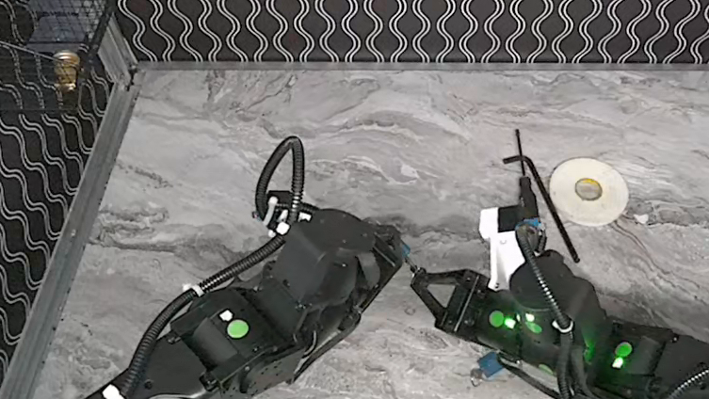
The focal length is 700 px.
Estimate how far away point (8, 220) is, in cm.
92.7
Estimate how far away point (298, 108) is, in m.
1.17
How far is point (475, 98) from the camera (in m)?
1.19
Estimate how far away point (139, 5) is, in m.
1.17
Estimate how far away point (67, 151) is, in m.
1.09
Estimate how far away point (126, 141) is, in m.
1.13
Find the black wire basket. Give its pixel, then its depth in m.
(15, 23), 0.950 m
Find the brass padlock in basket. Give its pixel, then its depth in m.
(66, 59), 0.824 m
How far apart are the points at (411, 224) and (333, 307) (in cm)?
45.0
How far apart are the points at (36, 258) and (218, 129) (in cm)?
32.0
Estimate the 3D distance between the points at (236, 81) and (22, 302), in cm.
46.3
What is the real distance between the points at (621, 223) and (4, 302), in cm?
85.4
